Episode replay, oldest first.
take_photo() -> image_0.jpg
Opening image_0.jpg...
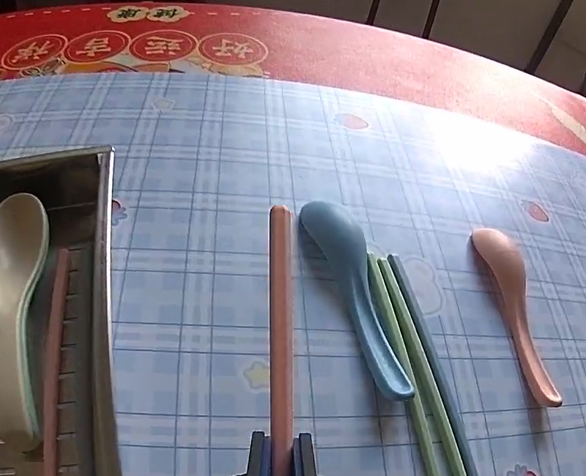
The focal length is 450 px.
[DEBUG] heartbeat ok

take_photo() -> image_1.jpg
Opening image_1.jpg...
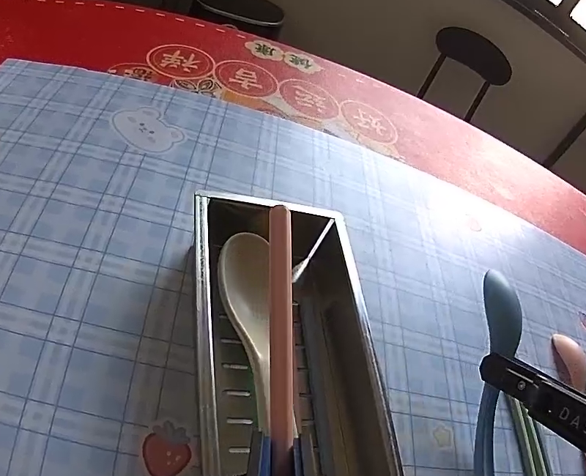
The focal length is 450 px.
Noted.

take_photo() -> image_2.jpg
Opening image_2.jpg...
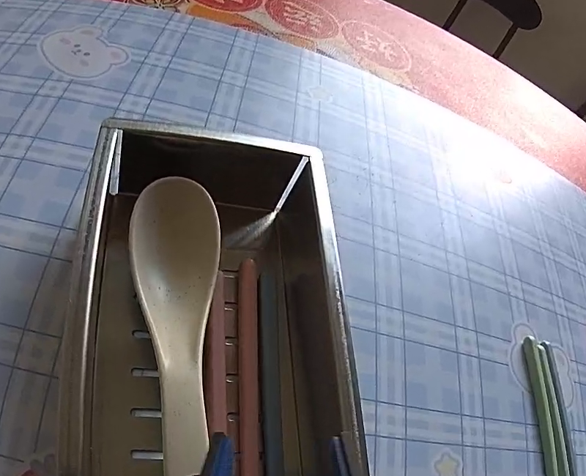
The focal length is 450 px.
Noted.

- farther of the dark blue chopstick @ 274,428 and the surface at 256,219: The surface at 256,219
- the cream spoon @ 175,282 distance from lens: 17 centimetres
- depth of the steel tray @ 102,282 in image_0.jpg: 19 centimetres
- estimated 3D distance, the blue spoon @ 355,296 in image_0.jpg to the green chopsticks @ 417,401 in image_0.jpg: 7 centimetres
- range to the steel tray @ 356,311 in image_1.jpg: 25 centimetres
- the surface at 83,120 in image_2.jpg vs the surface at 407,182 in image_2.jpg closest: The surface at 83,120 in image_2.jpg
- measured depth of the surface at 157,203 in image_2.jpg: 18 centimetres
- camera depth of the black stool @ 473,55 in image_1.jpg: 116 centimetres
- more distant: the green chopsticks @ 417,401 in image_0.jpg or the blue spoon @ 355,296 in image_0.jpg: The blue spoon
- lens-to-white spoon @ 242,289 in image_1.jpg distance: 25 centimetres
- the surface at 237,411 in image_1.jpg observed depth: 22 centimetres
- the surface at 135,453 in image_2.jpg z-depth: 14 centimetres
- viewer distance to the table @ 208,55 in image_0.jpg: 43 centimetres
